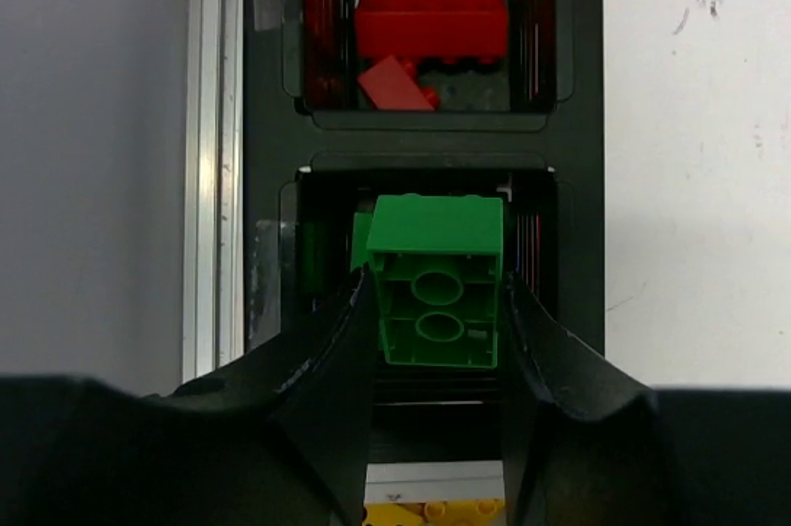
- Scanning the photo from top to bottom, do you reach the green lego at (434, 246) before the yellow lego at (460, 520)? Answer in JSON.
- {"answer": "yes"}
- Were the photo printed and hung upside down on a wall, which of the green lego at (434, 246) or the yellow lego at (460, 520) would be seen nearer the floor? Answer in JSON.
- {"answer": "the green lego"}
- Would `dist(the green lego at (434, 246)) > dist(the yellow lego at (460, 520))` evaluate to true, with dist measured from the camera? Answer in JSON.
- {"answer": "no"}
